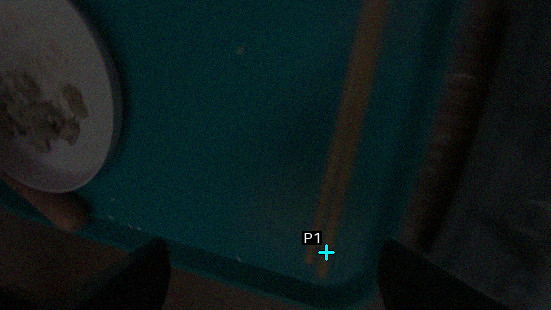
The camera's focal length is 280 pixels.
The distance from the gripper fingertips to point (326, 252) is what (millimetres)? Close to 139 mm.
